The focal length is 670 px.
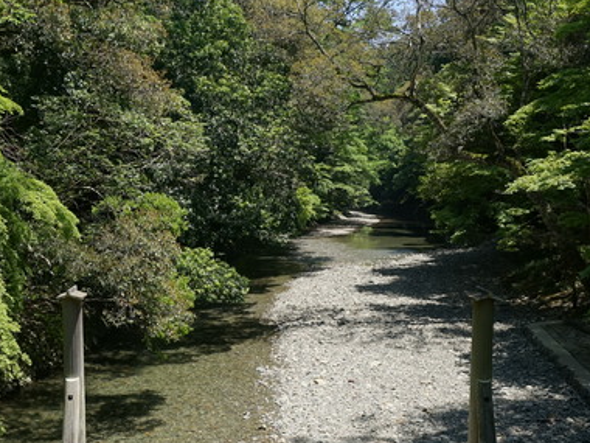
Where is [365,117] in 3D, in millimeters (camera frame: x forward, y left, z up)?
(32730, -3211, 4858)

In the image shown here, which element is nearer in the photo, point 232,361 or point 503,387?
point 503,387

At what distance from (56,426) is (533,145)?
1363cm

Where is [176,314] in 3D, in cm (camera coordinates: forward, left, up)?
(1124, 203, -159)

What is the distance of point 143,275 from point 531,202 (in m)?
12.2

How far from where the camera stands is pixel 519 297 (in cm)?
1961

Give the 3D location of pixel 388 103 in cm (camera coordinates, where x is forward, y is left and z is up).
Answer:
(3030, -395, 507)

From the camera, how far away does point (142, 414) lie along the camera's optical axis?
10540 mm

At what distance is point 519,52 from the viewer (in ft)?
57.8

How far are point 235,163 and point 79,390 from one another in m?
11.5

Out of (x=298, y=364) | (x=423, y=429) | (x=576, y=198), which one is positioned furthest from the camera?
(x=576, y=198)

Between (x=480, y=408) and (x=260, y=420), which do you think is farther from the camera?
(x=260, y=420)

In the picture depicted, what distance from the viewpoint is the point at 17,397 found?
35.6ft

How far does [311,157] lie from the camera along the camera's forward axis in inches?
882

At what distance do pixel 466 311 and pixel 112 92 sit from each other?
10.5m

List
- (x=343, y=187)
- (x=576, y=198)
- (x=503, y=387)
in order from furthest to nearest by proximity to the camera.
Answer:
1. (x=343, y=187)
2. (x=576, y=198)
3. (x=503, y=387)

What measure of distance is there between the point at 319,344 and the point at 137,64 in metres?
7.13

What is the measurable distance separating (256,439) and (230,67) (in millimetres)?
13354

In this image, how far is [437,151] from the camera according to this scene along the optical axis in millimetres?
18129

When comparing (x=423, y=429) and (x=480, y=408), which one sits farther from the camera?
(x=423, y=429)

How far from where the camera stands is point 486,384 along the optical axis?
6.80 metres

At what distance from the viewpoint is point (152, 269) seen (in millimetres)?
10957

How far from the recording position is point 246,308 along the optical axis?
63.3ft
